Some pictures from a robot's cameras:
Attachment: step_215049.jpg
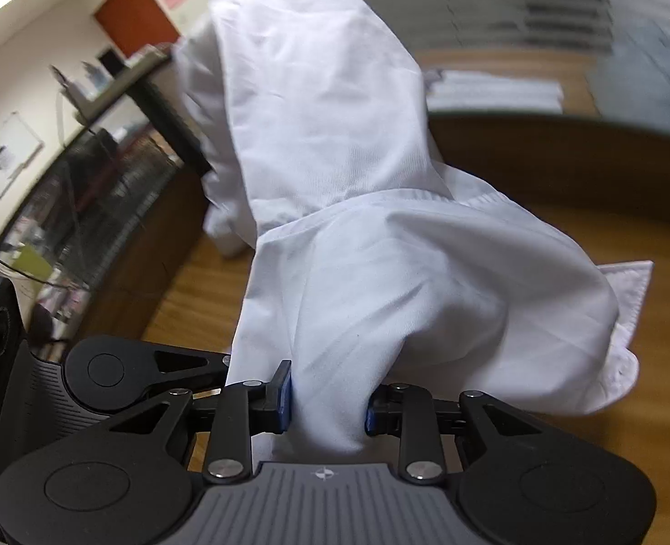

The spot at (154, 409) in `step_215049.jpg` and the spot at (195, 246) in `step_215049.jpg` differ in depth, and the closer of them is the spot at (154, 409) in `step_215049.jpg`.
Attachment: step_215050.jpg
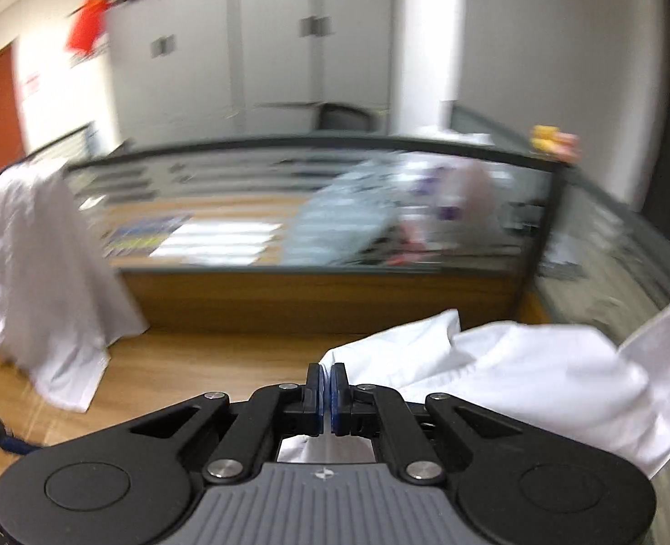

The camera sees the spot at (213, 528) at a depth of 39 millimetres.
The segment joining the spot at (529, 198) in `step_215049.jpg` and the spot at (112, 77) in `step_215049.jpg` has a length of 706 millimetres.
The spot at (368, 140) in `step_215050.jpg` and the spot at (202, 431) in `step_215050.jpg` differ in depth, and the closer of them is the spot at (202, 431) in `step_215050.jpg`.
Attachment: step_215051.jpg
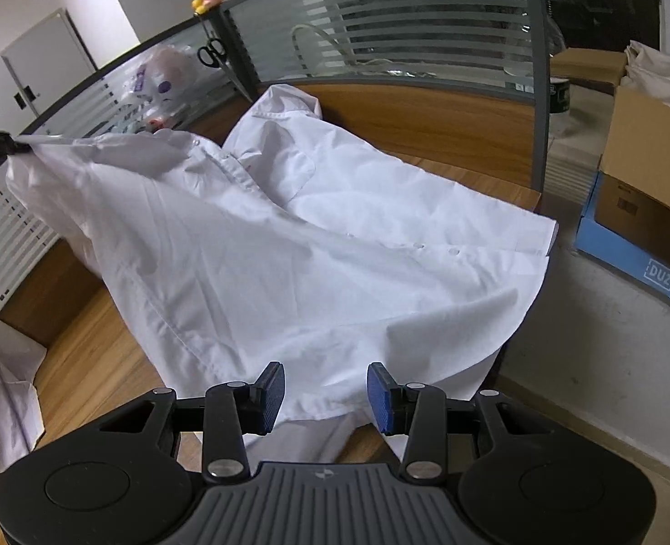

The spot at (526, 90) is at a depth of 324 millimetres.
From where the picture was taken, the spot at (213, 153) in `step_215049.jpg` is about 436 millimetres away.
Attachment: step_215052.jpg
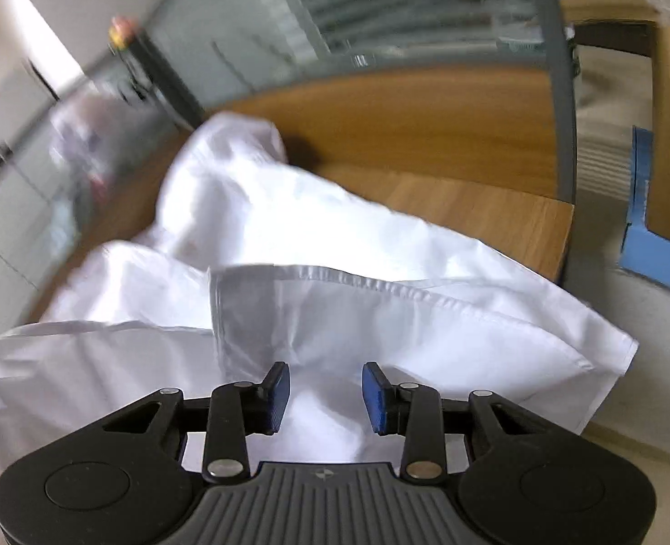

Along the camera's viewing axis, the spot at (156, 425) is 65 millimetres out.
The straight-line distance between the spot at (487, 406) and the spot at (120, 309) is 383 millimetres.
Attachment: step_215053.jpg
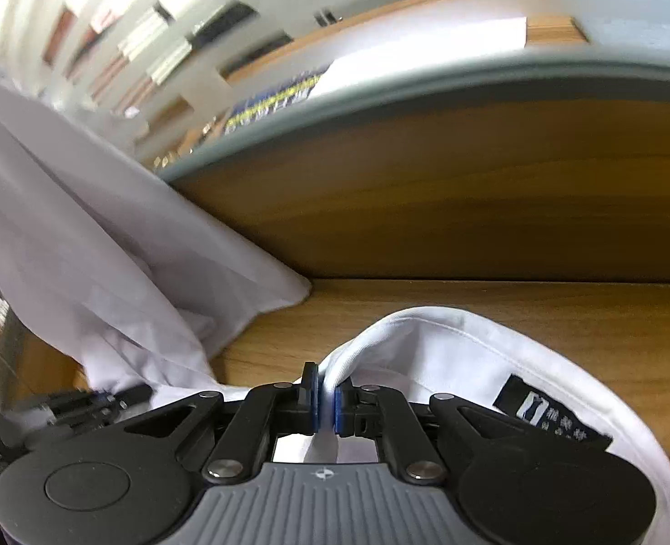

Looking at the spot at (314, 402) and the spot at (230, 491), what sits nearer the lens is the spot at (230, 491).
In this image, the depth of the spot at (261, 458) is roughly 59 millimetres.
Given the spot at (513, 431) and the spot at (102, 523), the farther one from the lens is the spot at (513, 431).
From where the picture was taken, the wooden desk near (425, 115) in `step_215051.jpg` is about 451 millimetres away.
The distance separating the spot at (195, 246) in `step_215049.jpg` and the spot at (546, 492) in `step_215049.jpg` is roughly 644 millimetres.
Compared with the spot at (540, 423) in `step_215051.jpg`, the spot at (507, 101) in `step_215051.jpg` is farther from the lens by 284 millimetres.
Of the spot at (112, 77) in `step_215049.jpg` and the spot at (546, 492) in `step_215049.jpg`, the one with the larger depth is the spot at (112, 77) in `step_215049.jpg`.
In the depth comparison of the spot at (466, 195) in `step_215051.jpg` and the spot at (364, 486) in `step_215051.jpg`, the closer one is the spot at (364, 486) in `step_215051.jpg`.
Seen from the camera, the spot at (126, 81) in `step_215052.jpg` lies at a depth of 396 millimetres.
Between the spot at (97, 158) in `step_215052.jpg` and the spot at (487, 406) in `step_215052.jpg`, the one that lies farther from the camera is the spot at (97, 158) in `step_215052.jpg`.
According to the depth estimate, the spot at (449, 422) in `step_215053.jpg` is 70 millimetres from the camera.
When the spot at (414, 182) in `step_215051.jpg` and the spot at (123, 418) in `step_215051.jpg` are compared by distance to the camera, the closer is the spot at (123, 418) in `step_215051.jpg`.
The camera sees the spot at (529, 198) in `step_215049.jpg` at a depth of 397 millimetres.
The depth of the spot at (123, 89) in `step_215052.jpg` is 400 millimetres.
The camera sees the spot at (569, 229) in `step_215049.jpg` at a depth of 357 millimetres.
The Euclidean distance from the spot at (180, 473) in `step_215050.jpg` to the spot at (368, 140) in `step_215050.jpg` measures 408 millimetres.
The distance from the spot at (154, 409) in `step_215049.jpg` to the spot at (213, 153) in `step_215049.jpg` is 434 millimetres.
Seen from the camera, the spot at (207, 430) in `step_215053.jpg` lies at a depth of 68 millimetres.
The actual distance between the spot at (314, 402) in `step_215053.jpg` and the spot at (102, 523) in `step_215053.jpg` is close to 70 millimetres.
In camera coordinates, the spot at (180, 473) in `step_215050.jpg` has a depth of 50 millimetres.
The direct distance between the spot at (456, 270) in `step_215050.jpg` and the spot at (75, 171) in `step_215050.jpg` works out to 630 millimetres.
